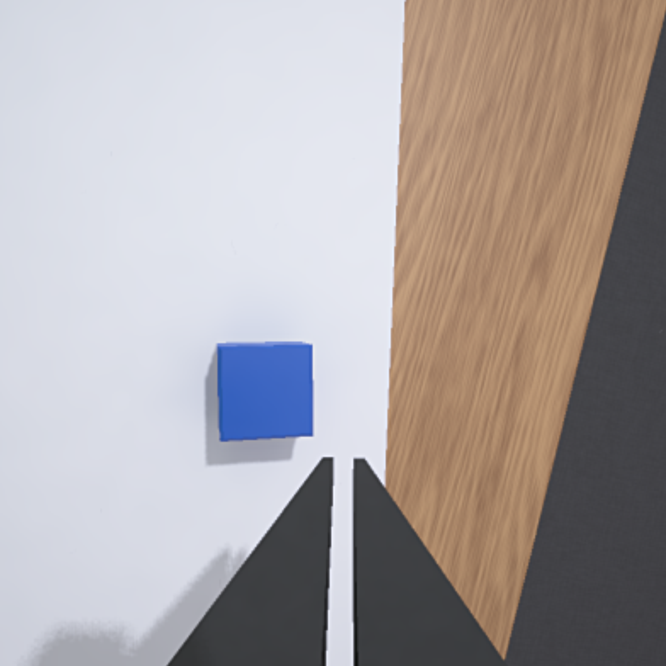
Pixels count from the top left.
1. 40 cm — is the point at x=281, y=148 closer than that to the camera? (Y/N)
Y
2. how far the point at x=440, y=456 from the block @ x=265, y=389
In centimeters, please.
Looks like 11.4 cm.
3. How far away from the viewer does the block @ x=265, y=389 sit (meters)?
The block @ x=265, y=389 sits about 0.248 m away.
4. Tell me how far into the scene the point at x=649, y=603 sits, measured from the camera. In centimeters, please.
Roughly 121.3 cm.
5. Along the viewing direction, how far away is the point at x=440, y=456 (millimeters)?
Approximately 309 mm.
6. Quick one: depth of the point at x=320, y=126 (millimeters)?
Somewhere near 290 mm.
